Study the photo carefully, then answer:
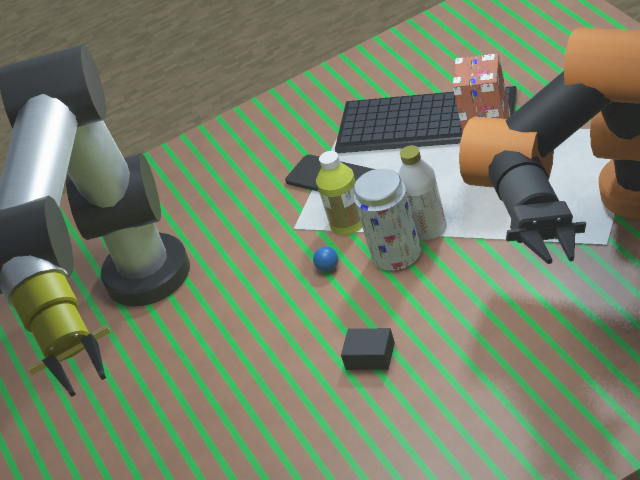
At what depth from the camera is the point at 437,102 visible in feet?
8.374

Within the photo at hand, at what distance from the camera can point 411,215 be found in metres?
2.257

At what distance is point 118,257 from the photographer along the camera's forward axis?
92.48 inches

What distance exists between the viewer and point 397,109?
8.414 feet

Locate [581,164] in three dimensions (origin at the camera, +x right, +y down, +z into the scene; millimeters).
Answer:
(416, -120, 2372)

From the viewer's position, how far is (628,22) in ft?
8.610

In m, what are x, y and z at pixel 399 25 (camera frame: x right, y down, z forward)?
(0.148, -0.401, 2.787)

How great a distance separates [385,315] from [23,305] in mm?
587

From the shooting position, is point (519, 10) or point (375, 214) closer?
point (375, 214)

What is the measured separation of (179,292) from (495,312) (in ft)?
1.706

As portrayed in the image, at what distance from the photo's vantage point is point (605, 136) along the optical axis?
2182mm

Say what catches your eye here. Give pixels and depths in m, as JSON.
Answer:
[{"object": "bottle", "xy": [422, 194], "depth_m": 2.265}, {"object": "jar", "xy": [387, 219], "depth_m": 2.220}]

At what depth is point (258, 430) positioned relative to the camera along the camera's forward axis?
2.119 m

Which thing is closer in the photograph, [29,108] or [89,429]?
[29,108]

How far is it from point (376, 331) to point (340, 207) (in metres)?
0.262

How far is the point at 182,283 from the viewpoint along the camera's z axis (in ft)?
7.826

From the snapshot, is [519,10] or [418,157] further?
[519,10]

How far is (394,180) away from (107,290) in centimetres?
51.1
